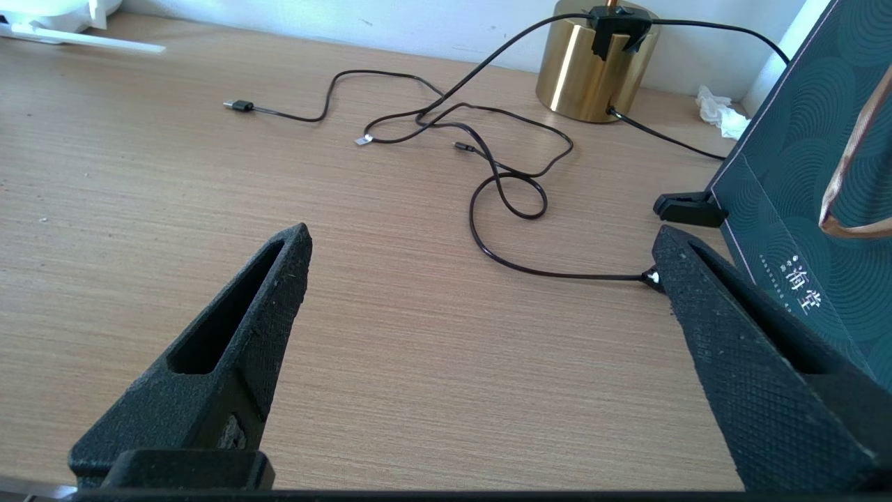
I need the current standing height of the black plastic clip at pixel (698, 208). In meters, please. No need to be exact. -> 0.02
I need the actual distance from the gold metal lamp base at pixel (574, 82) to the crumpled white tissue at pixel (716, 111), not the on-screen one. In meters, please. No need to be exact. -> 0.20
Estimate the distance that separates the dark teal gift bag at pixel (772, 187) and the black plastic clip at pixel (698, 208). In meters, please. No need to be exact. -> 0.07
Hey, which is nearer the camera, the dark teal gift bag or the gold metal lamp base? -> dark teal gift bag
